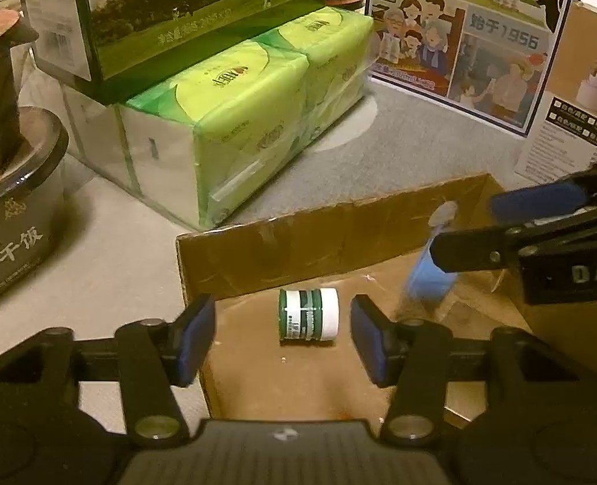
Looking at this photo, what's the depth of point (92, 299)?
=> It's about 0.265m away.
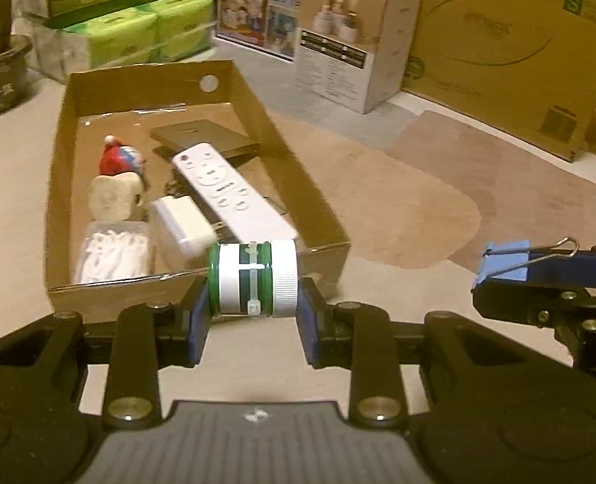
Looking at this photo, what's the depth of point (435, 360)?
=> It's about 0.088m away.
